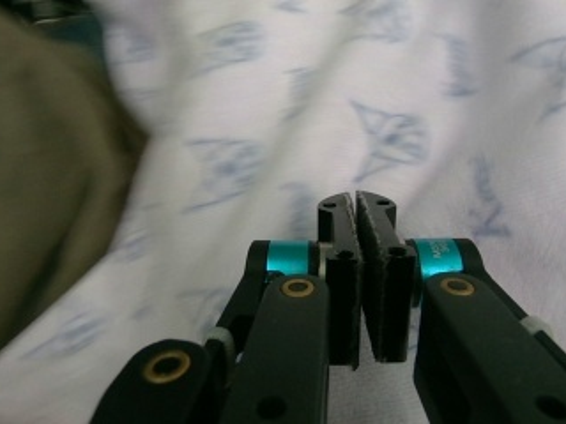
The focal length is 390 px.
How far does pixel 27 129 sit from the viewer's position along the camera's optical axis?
217mm

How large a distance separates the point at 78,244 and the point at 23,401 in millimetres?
80

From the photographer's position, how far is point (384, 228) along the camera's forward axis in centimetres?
8.8

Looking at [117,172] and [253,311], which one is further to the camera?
[117,172]

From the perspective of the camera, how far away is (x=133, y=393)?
2.13 inches

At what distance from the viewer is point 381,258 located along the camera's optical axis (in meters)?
0.080

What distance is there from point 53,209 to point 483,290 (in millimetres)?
214

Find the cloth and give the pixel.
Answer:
(471, 115)

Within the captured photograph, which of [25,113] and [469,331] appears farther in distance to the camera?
[25,113]

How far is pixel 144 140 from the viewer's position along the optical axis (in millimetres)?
270

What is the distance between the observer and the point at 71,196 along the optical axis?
0.720ft

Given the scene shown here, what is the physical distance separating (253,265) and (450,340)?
0.044m

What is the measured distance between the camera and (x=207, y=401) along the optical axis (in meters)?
0.057

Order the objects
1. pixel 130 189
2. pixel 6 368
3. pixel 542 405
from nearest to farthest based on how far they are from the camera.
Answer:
pixel 542 405 < pixel 6 368 < pixel 130 189

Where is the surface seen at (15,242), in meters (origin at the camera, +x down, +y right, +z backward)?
(0.015, -0.130, -0.197)

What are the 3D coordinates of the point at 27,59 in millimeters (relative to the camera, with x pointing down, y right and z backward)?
(-90, -149, -235)

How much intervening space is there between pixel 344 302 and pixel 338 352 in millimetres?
12

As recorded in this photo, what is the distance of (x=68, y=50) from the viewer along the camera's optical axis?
0.922 feet
